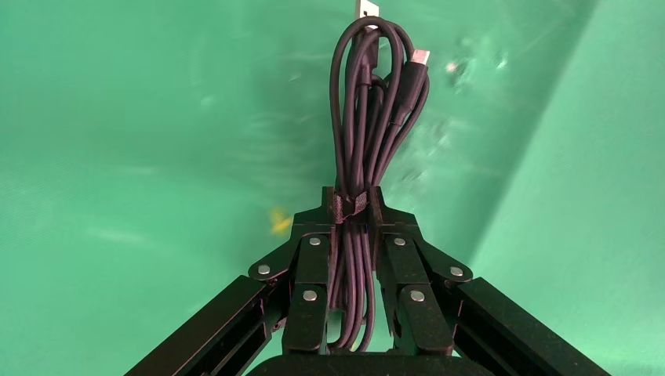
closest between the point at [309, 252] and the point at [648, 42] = point at [309, 252]
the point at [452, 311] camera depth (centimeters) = 10.4
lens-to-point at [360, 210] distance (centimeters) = 15.9
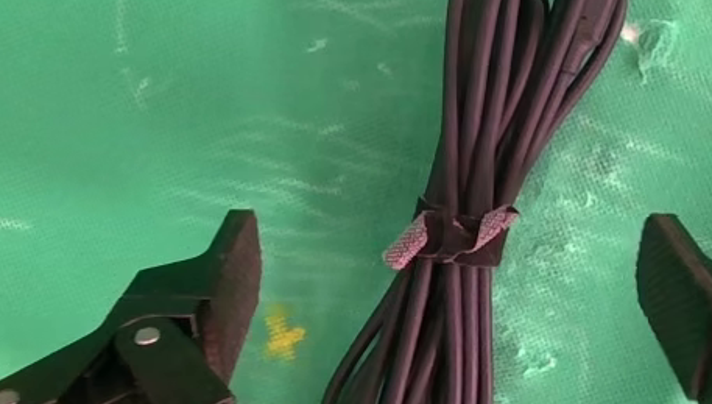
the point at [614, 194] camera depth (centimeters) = 22.1
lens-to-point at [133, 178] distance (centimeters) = 23.3
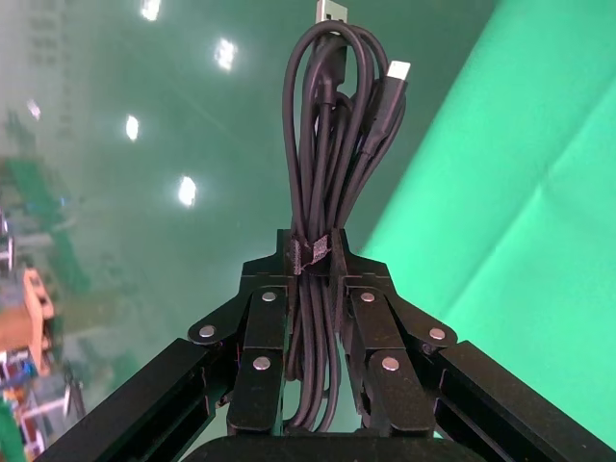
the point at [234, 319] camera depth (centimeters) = 11.5
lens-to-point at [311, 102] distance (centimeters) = 15.3
